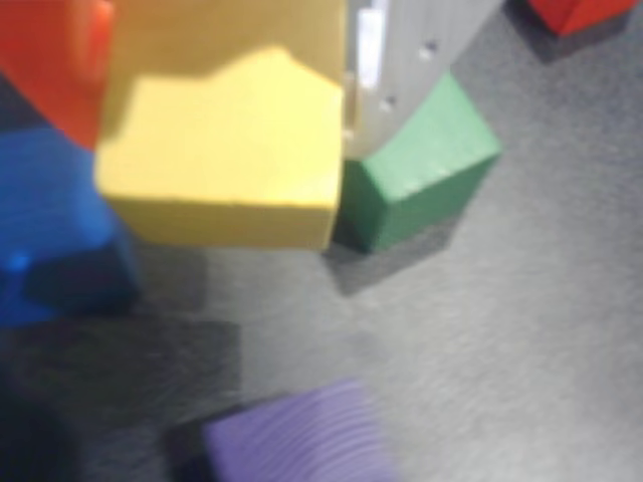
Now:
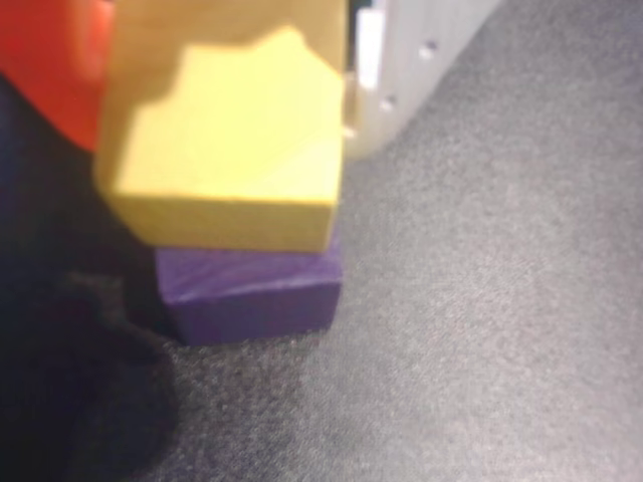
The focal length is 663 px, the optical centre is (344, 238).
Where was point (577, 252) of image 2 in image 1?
[585, 419]
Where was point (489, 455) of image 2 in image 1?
out of view
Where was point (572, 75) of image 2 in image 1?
[553, 242]
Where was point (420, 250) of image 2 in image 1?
[449, 446]
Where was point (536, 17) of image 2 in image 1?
[511, 187]
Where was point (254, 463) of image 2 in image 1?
out of view
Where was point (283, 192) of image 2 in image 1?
moved
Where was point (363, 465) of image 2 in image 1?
out of view
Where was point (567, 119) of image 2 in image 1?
[556, 289]
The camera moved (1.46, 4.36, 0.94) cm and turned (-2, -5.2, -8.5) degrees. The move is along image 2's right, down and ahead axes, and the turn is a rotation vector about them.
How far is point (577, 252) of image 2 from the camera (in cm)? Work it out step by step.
Same point in image 1: (585, 419)
Lens distortion: too large to triangulate
Depth by eye ≈ 13.8 cm
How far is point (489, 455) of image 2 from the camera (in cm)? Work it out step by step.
Same point in image 1: out of view, so can't triangulate
Depth by eye ≈ 12.2 cm
